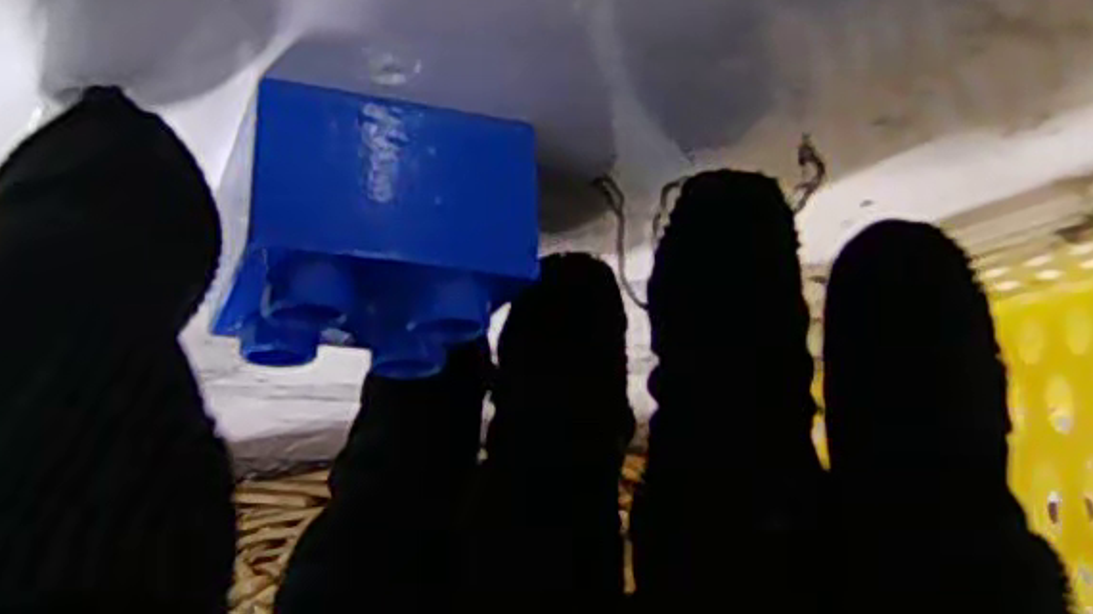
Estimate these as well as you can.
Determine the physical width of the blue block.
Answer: about 1.2 inches
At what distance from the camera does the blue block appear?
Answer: about 4.2 inches
